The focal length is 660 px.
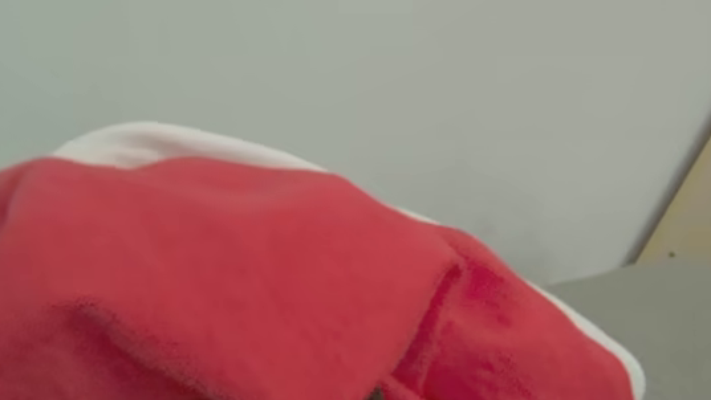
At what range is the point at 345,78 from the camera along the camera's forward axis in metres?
0.586

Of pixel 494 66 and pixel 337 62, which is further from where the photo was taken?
pixel 494 66

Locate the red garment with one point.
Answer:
(169, 331)

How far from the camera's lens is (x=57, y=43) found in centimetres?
43.2

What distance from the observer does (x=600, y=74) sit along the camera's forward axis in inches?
31.90

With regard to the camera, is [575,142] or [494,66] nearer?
[494,66]

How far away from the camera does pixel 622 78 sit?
2.758ft

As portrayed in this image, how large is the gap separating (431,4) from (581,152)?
363 millimetres

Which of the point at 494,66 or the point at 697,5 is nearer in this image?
the point at 494,66

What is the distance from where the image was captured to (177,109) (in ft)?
1.652

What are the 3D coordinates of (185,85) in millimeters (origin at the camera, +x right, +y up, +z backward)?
(-128, 84, -500)

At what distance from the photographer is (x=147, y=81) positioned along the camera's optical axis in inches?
18.91

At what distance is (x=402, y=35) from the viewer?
602 mm

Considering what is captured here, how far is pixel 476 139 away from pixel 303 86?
244mm

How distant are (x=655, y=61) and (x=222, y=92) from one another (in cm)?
59.9

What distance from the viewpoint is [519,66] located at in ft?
2.345

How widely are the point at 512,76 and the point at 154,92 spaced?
386 millimetres

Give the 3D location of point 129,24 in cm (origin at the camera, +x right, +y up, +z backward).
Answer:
(-15.3, 11.6, -45.5)
